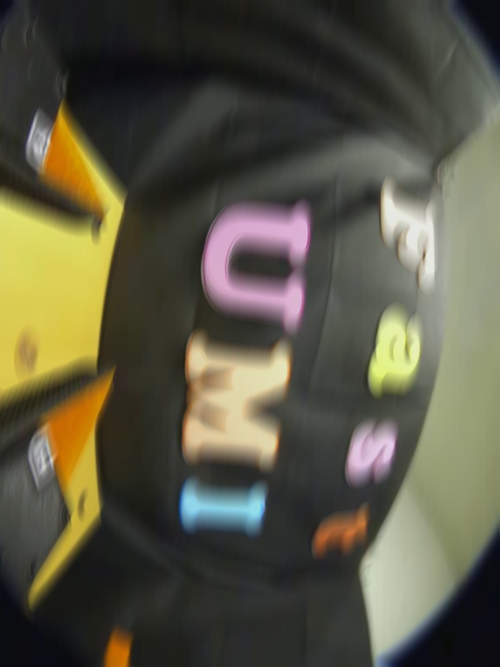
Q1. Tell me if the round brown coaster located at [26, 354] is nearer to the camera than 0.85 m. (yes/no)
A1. yes

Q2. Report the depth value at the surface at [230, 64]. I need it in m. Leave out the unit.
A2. 0.504

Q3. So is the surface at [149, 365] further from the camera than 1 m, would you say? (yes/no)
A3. no

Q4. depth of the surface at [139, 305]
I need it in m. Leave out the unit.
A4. 0.710

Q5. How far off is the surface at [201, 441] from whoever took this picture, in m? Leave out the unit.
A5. 0.764

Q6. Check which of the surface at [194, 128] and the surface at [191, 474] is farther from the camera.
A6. surface at [191, 474]

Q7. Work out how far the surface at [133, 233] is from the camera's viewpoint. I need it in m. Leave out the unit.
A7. 0.684

